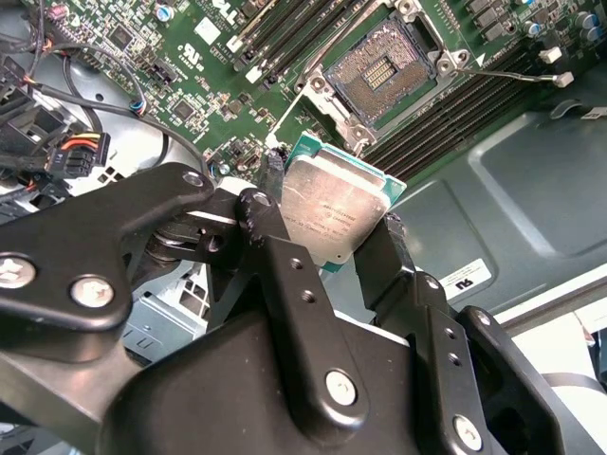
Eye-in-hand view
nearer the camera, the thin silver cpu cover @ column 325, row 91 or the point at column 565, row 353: thin silver cpu cover @ column 325, row 91
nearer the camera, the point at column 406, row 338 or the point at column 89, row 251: point at column 89, row 251
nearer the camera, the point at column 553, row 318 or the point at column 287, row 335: point at column 287, row 335
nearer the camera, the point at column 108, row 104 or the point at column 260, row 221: point at column 260, row 221
